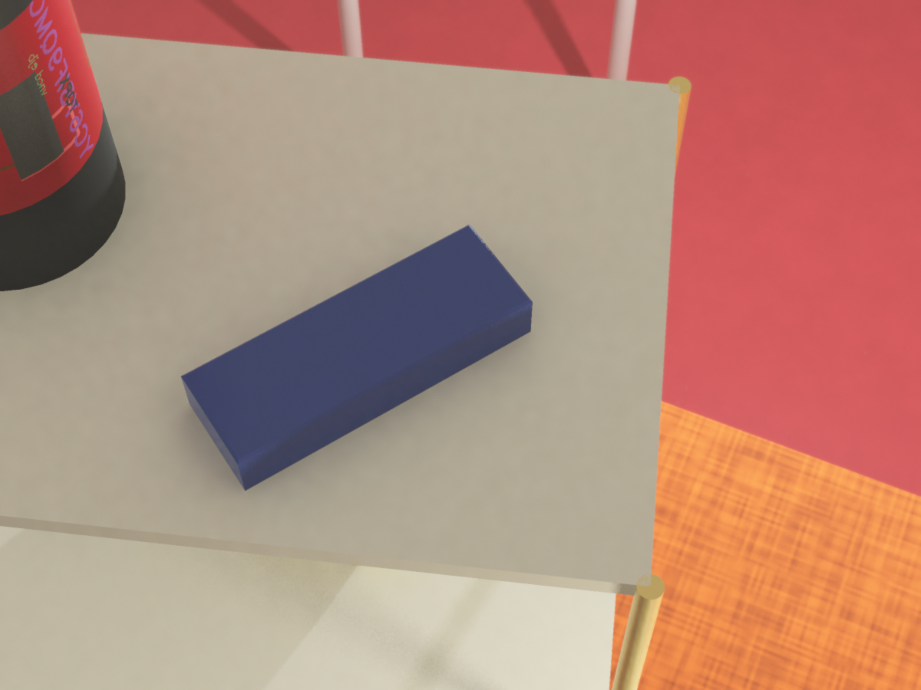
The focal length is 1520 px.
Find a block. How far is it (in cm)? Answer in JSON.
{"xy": [357, 355], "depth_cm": 47.1}
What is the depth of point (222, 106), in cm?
55.0
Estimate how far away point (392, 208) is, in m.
0.525
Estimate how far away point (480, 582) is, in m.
0.655
